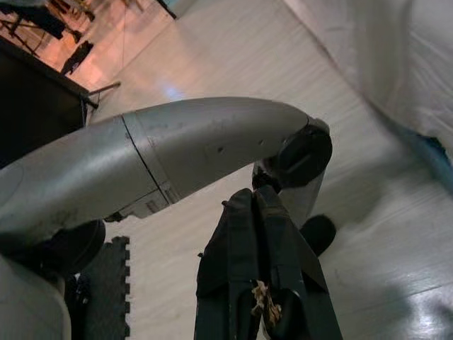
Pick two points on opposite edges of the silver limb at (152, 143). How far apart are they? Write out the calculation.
Real size ≈ 8.0 cm
Endpoints: (143, 108), (168, 205)
Apparent size = √((168 − 143)² + (205 − 108)²) = 100 px
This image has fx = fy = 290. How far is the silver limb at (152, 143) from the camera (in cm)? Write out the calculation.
Distance from the camera = focal length × real size ÷ apparent size = 290 × 8.0 ÷ 100 = 23.2 cm
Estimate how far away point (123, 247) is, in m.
0.976
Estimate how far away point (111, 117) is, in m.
0.225
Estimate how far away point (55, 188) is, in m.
0.191
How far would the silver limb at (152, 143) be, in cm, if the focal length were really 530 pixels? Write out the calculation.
Distance from the camera = focal length × real size ÷ apparent size = 530 × 8.0 ÷ 100 = 42.4 cm
